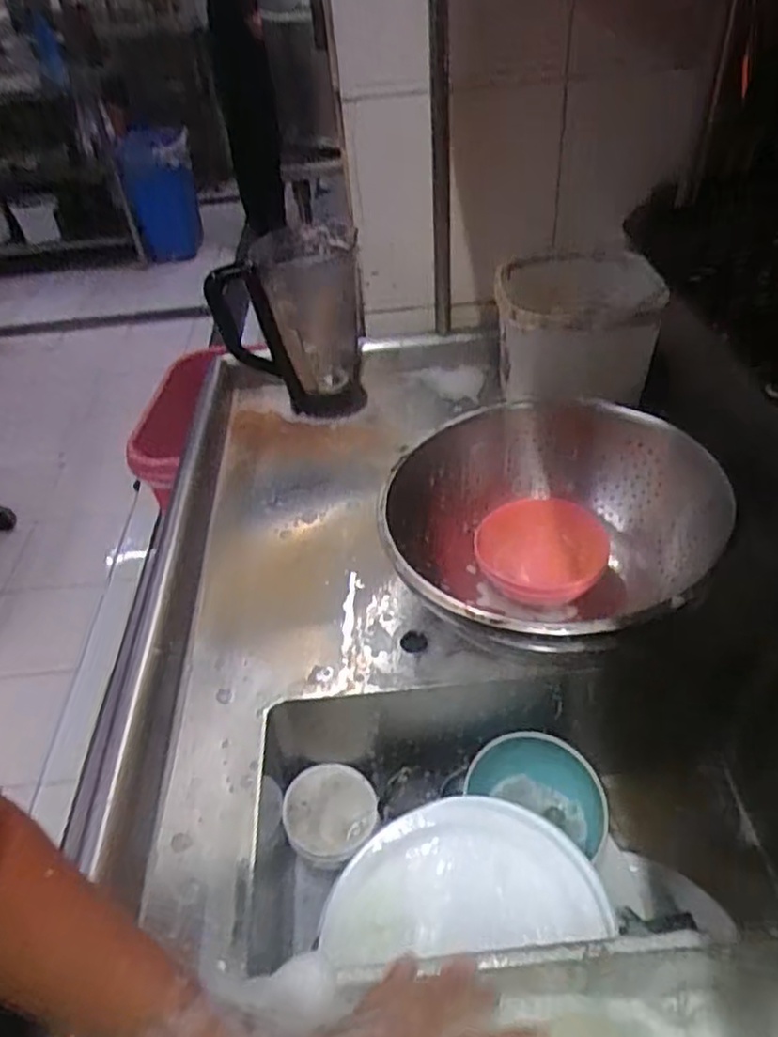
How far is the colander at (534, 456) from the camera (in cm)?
72.2
